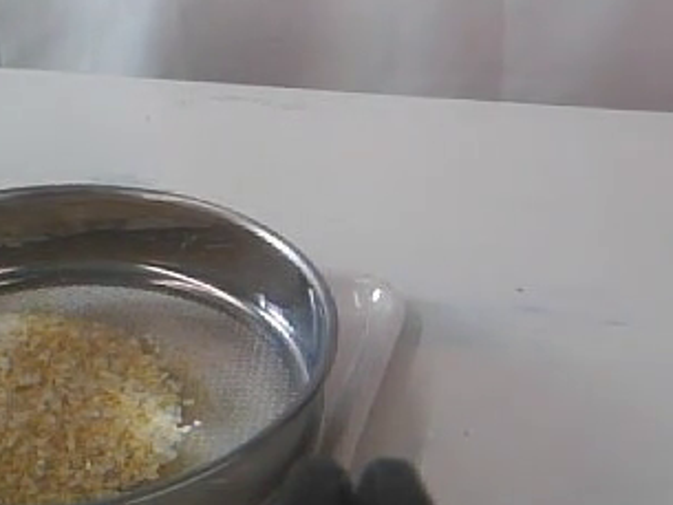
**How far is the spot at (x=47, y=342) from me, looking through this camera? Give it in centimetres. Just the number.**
40.2

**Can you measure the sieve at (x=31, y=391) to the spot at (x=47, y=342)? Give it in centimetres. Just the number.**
2.4

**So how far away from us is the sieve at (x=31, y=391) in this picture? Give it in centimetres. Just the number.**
38.4

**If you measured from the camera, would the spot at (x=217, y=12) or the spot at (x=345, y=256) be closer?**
spot at (x=345, y=256)

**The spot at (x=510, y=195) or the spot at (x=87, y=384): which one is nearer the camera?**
spot at (x=87, y=384)

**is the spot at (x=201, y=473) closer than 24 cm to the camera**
no

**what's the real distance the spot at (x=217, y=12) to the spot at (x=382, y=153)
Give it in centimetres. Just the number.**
21.6

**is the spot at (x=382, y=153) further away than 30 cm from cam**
yes

